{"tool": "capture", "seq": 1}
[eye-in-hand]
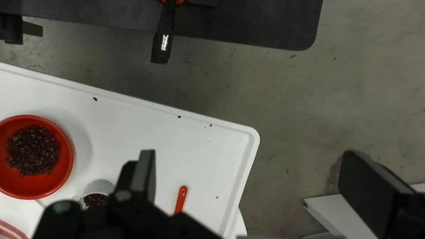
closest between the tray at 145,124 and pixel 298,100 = the tray at 145,124
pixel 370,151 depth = 1762 mm
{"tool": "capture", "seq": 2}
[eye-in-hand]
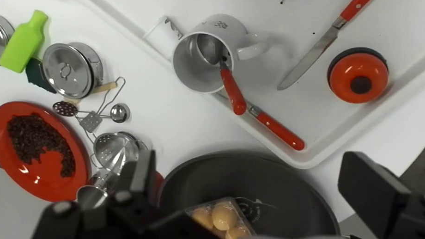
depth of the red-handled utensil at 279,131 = 542 mm
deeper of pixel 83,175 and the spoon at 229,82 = pixel 83,175
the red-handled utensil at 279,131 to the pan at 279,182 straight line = 107 mm
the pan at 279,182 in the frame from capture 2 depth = 599 mm
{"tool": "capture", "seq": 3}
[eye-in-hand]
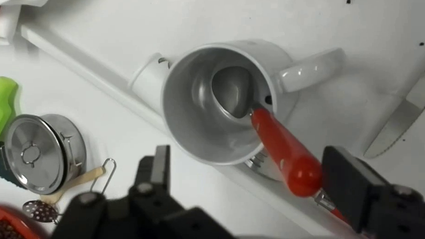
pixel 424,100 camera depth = 266 mm
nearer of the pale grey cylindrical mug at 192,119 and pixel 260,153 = the pale grey cylindrical mug at 192,119
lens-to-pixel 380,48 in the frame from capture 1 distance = 1650 mm
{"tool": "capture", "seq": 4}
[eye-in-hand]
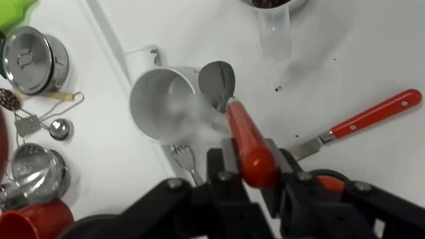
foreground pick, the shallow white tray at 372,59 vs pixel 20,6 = the shallow white tray at 372,59
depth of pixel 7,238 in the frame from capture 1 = 659 mm
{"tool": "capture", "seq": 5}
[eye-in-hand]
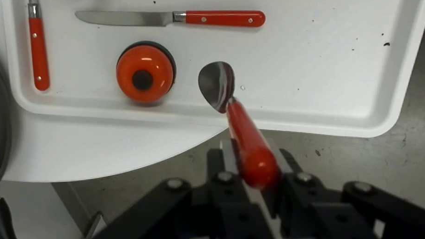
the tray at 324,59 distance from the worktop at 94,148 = 308 mm
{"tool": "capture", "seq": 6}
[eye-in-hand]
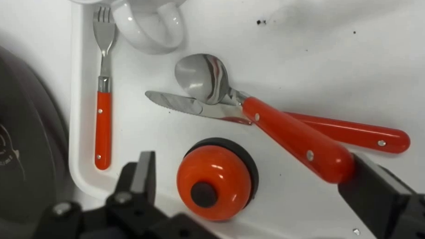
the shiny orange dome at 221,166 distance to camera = 272 mm
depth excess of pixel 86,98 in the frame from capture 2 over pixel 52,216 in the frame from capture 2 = 526 mm
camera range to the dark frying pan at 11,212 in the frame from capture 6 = 446 mm
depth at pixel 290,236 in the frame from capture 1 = 1769 mm
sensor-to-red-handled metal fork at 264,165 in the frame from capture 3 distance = 326 mm
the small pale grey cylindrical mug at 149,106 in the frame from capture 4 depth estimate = 397 mm
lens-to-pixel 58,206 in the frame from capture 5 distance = 1273 mm
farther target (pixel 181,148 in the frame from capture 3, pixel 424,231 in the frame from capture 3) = pixel 181,148 in the frame from capture 3
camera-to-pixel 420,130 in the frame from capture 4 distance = 365 mm
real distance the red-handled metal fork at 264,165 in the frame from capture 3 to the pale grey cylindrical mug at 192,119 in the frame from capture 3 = 92 mm
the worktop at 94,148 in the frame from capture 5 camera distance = 439 mm
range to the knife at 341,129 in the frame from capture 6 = 254 mm
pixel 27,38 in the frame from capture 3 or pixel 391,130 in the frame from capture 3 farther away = pixel 27,38 in the frame from capture 3
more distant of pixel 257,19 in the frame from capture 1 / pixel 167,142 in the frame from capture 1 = pixel 167,142 in the frame from capture 1
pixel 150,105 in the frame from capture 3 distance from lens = 323 mm
